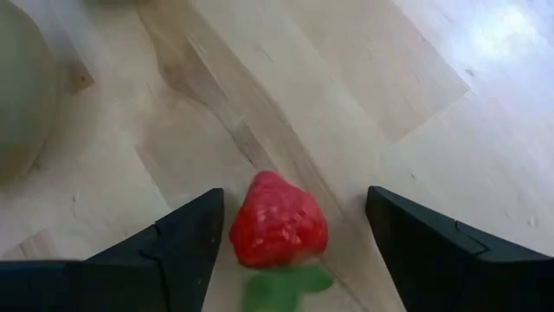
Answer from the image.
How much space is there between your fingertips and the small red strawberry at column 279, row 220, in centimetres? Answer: 2.6cm
